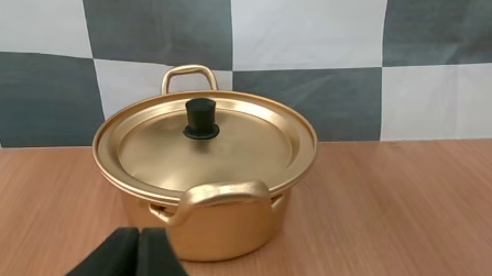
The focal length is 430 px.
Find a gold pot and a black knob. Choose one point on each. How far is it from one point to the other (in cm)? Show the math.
Gold pot: pixel (206, 164), depth ≈ 30.0 cm
Black knob: pixel (200, 127), depth ≈ 32.3 cm
Gap in the image plane ≈ 2.7 cm
Depth gap = 32.3 - 30.0 = 2.3 cm
Distance = sqrt(gap in the image plane^2 + depth gap^2) = sqrt(2.7^2 + 2.3^2) = 3.5 cm
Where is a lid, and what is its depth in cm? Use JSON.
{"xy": [172, 143], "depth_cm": 32.6}
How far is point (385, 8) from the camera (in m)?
0.425
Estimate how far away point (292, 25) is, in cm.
43.1
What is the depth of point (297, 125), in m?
0.347
